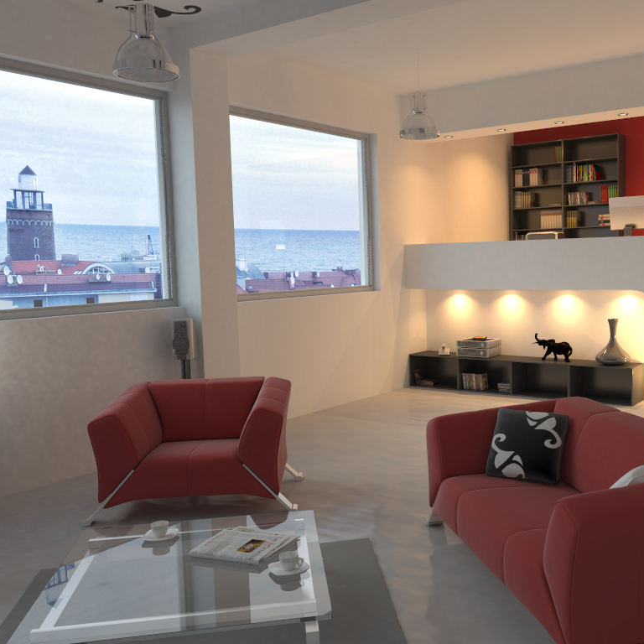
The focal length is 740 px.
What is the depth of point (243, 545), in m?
3.273
